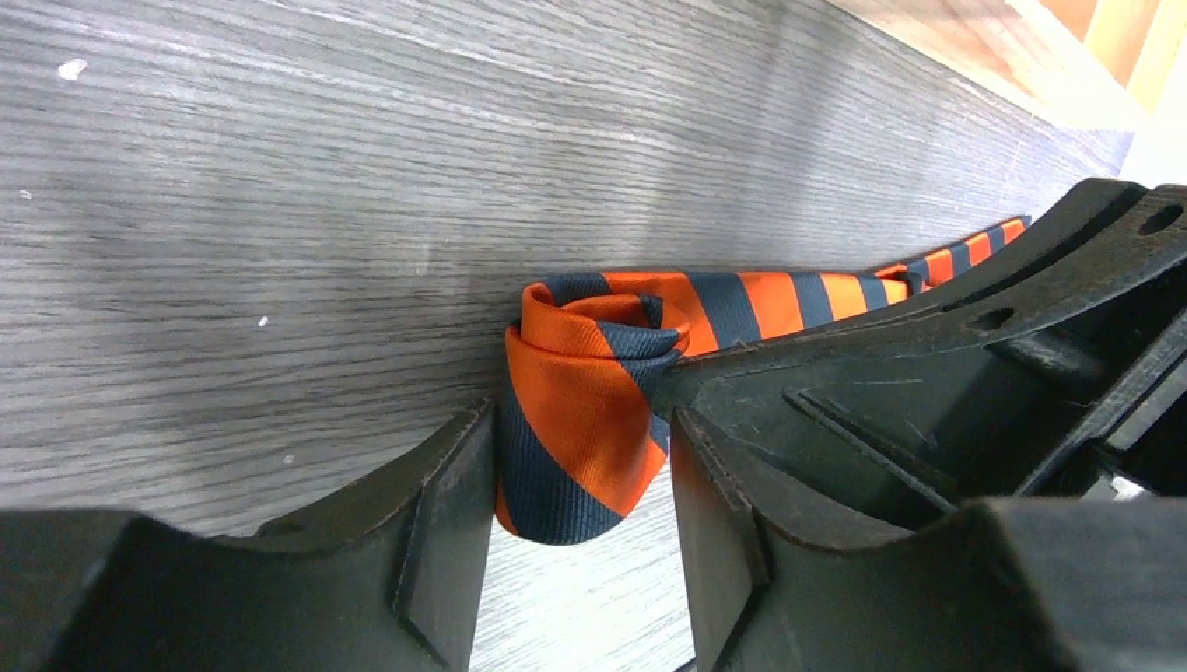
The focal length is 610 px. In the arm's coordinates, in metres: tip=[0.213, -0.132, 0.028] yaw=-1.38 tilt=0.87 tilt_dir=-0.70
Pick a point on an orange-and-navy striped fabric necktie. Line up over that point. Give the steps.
Orange-and-navy striped fabric necktie: at (608, 328)
Going straight down, the gripper lands at: (535, 387)
Offset right in the image ≈ 0.000 m
Offset up in the image ≈ 0.025 m
Image right, in the arm's axes = (cos(yaw), sin(yaw)) = (cos(-1.38), sin(-1.38)) = (0.190, -0.982)
Image up, in the arm's axes = (-sin(yaw), cos(yaw)) = (0.982, 0.190)
Move = offset right × image right + offset up × image up = 0.000 × (0.190, -0.982) + 0.025 × (0.982, 0.190) = (0.025, 0.005) m
Goal = tip + move = (0.213, -0.132) + (0.025, 0.005) = (0.238, -0.127) m
Length of the move = √(0.025² + 0.005²) = 0.025 m
Lined up before moving (within 0.02 m)? 0.025 ≥ 0.02, so no
